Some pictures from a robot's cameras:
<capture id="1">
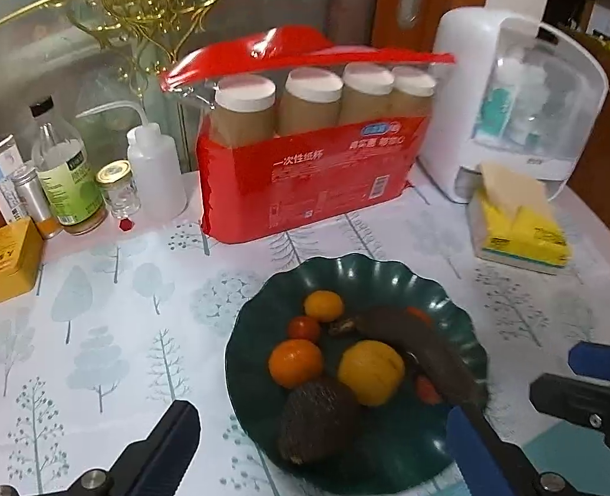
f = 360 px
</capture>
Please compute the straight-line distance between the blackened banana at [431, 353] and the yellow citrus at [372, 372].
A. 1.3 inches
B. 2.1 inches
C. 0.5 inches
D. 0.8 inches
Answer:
B. 2.1 inches
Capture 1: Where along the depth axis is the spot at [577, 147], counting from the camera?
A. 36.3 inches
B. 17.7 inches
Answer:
B. 17.7 inches
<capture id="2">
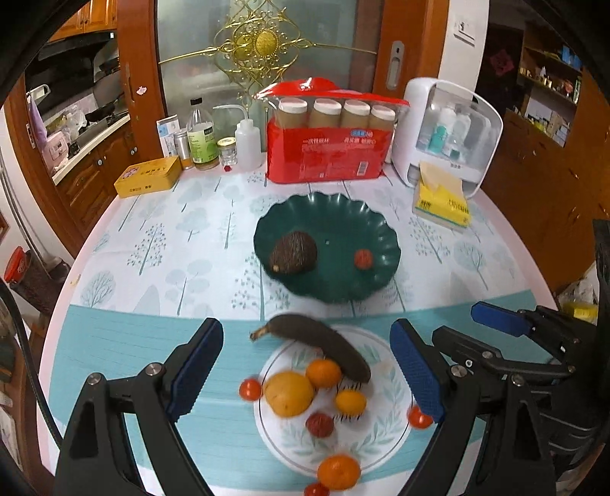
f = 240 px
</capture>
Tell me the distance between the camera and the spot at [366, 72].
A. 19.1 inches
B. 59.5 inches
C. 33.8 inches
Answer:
A. 19.1 inches
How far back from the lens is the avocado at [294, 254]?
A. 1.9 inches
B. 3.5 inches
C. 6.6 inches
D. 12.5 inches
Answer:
D. 12.5 inches
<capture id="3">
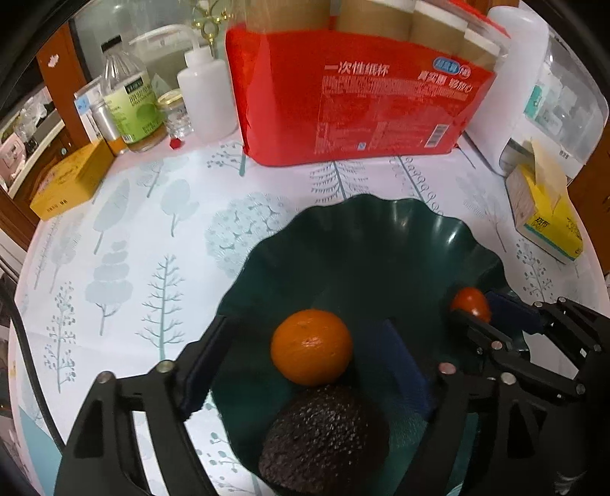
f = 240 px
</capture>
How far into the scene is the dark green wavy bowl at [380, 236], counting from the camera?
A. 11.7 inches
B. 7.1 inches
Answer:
B. 7.1 inches
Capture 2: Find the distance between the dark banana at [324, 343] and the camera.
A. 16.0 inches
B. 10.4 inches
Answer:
B. 10.4 inches
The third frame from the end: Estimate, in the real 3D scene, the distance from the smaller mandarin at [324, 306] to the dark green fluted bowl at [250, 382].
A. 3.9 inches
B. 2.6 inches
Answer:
A. 3.9 inches
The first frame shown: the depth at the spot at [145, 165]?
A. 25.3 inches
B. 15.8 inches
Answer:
B. 15.8 inches
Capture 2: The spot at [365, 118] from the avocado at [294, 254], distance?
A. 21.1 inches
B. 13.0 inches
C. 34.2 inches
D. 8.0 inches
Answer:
B. 13.0 inches
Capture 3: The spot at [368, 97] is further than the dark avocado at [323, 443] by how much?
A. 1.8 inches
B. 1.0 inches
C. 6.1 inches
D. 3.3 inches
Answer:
D. 3.3 inches
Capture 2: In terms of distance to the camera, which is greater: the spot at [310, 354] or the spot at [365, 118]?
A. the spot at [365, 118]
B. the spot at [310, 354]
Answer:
A. the spot at [365, 118]
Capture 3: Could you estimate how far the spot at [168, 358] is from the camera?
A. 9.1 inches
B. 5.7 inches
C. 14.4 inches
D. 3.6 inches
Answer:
B. 5.7 inches
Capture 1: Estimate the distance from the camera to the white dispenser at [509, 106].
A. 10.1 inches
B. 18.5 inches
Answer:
B. 18.5 inches
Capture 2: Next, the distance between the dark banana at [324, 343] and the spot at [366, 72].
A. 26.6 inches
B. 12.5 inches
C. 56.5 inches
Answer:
A. 26.6 inches
